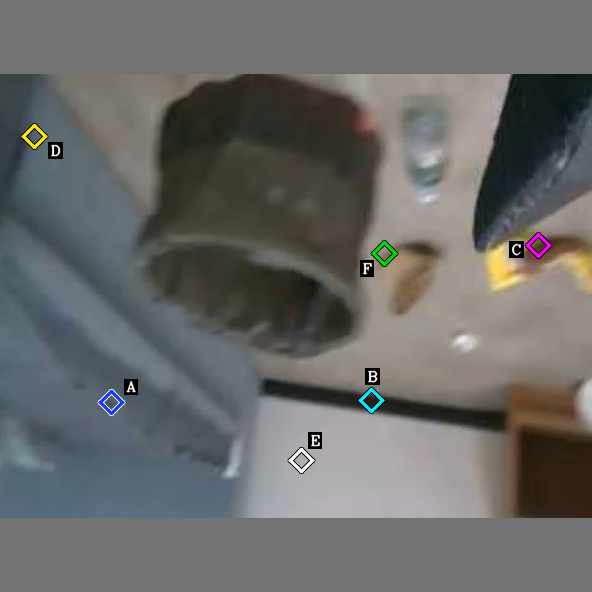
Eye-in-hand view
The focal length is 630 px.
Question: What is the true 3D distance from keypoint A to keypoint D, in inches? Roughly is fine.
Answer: Somewhere around 15 inches.

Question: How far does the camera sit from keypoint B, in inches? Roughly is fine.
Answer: Keypoint B sits about 79 inches away.

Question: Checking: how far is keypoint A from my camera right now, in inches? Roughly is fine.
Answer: Maybe 44 inches.

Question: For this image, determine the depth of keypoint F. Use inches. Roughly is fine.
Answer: The camera is 46 inches from keypoint F.

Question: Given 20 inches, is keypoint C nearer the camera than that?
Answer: no

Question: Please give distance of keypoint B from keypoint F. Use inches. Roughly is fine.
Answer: That's roughly 35 inches.

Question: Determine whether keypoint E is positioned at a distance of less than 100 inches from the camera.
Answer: yes

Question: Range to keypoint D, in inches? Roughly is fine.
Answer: 34 inches or so.

